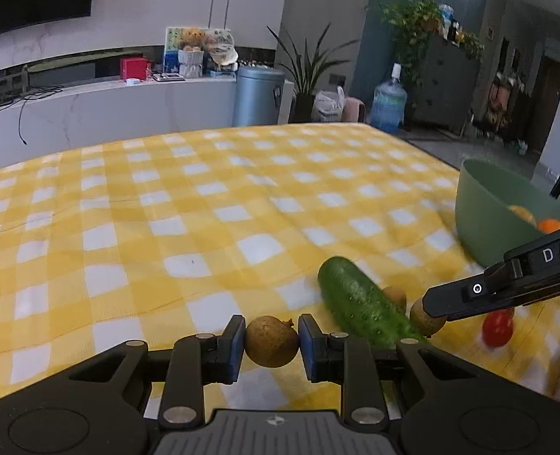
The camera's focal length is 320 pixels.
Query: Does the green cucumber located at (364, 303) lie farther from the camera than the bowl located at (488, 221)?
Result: nope
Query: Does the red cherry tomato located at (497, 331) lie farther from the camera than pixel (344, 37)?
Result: nope
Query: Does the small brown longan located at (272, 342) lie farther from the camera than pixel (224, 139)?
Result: nope
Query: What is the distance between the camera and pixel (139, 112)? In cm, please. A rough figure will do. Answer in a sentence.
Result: In this image, the depth of pixel (139, 112) is roughly 143 cm.
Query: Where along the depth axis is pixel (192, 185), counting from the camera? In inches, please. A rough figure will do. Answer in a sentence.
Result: The camera sees pixel (192, 185) at a depth of 13 in.
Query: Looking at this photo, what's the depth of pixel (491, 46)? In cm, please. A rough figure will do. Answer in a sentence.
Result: Measured from the camera, pixel (491, 46) is 313 cm away.
